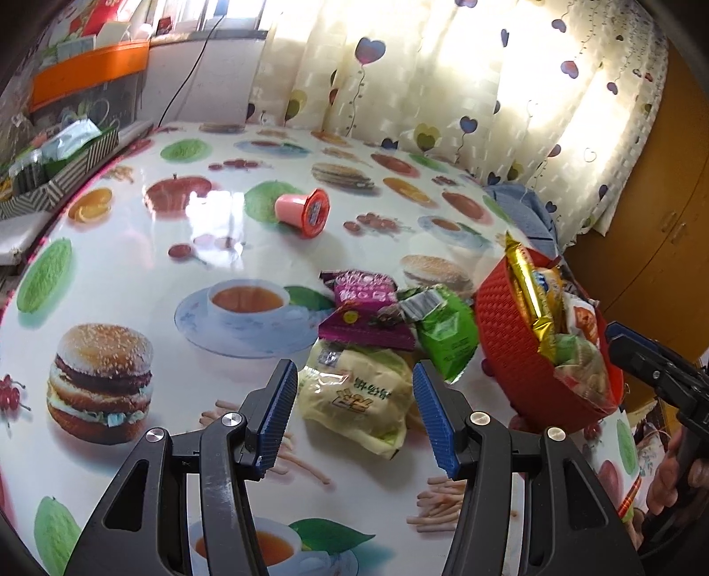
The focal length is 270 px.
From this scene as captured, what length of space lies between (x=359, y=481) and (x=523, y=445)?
10.2 centimetres

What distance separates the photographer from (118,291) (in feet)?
0.494

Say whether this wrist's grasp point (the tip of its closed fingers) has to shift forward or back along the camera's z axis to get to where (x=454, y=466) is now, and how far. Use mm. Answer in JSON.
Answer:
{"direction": "back", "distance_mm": 68}

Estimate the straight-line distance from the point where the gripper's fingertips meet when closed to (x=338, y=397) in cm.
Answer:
2.3

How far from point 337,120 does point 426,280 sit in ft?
1.478

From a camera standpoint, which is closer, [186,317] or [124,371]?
[124,371]

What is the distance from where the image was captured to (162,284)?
6.70 inches

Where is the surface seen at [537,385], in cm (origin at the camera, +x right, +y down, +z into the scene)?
(14.3, 6.8, 16.6)

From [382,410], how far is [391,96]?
22.91 inches

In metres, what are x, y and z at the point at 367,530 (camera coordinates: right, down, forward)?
(0.008, 0.129, 0.110)

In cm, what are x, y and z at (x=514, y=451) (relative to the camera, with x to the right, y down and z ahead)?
(4.9, 4.6, 6.2)

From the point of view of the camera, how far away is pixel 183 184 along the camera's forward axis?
0.833 feet

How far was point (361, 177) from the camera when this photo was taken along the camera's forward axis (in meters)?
0.383

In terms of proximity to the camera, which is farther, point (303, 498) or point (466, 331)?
point (466, 331)

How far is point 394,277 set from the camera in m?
0.250

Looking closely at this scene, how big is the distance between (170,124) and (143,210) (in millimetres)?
337

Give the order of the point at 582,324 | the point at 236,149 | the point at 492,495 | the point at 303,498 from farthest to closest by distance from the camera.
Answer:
the point at 236,149, the point at 582,324, the point at 303,498, the point at 492,495

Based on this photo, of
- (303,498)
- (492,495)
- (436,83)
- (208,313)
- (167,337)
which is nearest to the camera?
(492,495)

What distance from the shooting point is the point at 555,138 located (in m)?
0.543

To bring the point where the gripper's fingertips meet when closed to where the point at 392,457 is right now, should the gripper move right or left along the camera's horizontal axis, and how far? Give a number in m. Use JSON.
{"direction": "right", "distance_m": 0.025}

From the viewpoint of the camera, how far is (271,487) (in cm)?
11.5

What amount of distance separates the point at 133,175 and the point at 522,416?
0.507 m

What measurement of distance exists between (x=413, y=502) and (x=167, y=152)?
1.622ft

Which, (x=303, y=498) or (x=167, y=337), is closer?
(x=303, y=498)

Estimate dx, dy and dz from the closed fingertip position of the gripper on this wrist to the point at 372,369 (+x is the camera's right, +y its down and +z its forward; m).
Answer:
(0.012, 0.008, 0.027)

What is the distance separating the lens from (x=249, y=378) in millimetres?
151

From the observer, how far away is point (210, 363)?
149 mm
